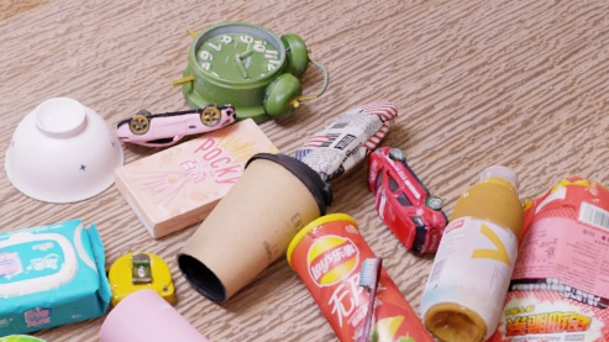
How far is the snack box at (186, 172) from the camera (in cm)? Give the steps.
Opposite edges: (128, 205), (276, 147)
True size across the view ≈ 15.6 cm
Apparent size = √((276 − 128)² + (205 − 147)²) = 159 px
Focal length ≈ 1130 px
Distance = focal length × true size ÷ apparent size = 1130 × 15.6 ÷ 159 = 110.9 cm
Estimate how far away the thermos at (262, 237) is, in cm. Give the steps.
Opposite edges: (307, 165), (190, 284)
True size across the view ≈ 15.3 cm
Apparent size = √((307 − 190)² + (284 − 165)²) = 167 px
Distance = focal length × true size ÷ apparent size = 1130 × 15.3 ÷ 167 = 103.5 cm
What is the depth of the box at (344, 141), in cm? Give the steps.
Opposite edges: (309, 167), (394, 104)
True size across the view ≈ 10.4 cm
Apparent size = √((394 − 309)² + (167 − 104)²) = 106 px
Distance = focal length × true size ÷ apparent size = 1130 × 10.4 ÷ 106 = 110.9 cm
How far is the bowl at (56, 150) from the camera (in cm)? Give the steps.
Opposite edges: (5, 155), (123, 155)
True size across the view ≈ 11.6 cm
Apparent size = 123 − 5 = 118 px
Distance = focal length × true size ÷ apparent size = 1130 × 11.6 ÷ 118 = 111.1 cm
